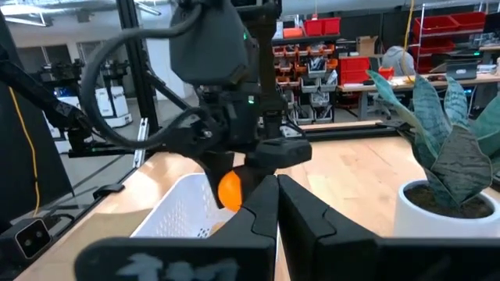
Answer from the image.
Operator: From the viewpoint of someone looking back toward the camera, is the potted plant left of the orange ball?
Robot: yes
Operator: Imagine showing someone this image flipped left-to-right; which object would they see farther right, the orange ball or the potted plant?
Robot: the orange ball
